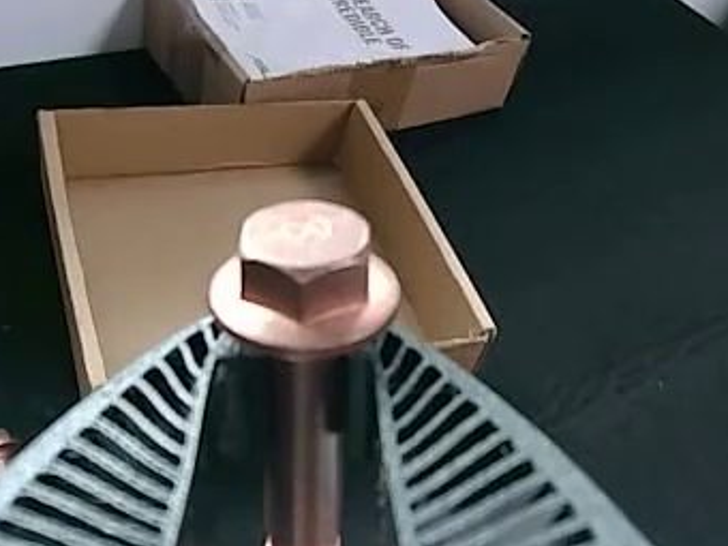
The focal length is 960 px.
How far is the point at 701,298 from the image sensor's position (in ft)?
1.76

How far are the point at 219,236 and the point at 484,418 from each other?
0.41m

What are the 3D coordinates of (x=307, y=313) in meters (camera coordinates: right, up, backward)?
(-0.007, -0.005, -0.114)

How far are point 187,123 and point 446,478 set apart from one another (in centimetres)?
43.5

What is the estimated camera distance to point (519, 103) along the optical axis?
663 mm

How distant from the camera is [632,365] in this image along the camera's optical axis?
0.49 metres

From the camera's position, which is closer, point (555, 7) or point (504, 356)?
point (504, 356)

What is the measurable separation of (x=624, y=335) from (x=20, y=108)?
354 millimetres

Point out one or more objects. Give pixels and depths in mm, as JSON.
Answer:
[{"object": "bolt", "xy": [298, 512], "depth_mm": 135}]

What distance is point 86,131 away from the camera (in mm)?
494

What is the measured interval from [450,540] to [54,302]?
0.38m

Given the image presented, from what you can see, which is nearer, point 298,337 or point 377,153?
point 298,337

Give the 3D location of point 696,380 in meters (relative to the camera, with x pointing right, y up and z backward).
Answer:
(0.168, -0.054, -0.487)

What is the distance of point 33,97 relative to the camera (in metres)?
0.56

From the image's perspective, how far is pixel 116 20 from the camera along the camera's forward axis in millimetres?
588

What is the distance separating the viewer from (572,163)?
0.62 m

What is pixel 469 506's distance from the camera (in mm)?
93

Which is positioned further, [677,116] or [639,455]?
[677,116]
